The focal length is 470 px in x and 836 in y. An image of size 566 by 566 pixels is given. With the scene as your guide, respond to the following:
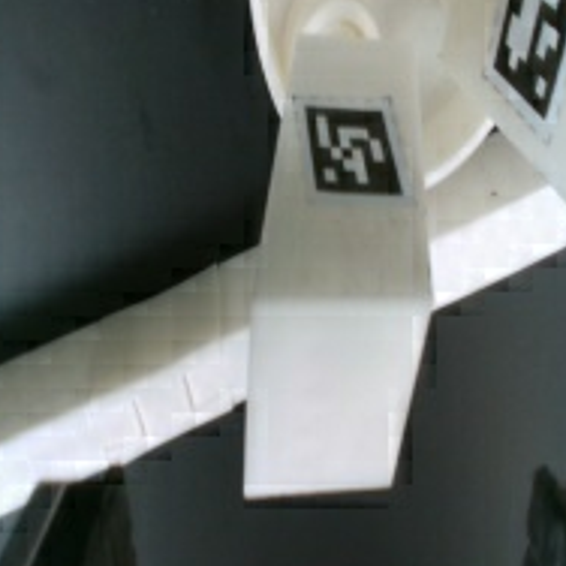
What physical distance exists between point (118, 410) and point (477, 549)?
234 mm

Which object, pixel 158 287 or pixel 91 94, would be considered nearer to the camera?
pixel 91 94

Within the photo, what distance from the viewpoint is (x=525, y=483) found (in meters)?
0.293

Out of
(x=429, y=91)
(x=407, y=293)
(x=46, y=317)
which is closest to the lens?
(x=407, y=293)

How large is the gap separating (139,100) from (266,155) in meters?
0.051

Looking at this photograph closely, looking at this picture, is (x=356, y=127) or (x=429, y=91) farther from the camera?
(x=429, y=91)

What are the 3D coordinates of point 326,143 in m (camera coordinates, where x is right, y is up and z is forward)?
(0.011, 0.019, 0.115)

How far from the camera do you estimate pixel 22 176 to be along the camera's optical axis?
0.616 feet

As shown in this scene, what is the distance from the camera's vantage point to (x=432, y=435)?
0.877 ft

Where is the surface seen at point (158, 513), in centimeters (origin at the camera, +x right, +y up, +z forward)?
(-6.6, -6.9, 25.6)

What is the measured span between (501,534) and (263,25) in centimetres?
25.6

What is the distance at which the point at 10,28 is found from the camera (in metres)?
0.169

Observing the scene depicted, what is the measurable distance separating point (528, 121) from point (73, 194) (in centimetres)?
16.5

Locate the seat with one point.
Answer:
(377,7)

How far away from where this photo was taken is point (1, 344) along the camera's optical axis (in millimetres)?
210

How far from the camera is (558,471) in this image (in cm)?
29.4

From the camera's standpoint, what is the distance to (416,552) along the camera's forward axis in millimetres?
299

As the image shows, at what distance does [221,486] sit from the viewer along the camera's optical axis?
257mm
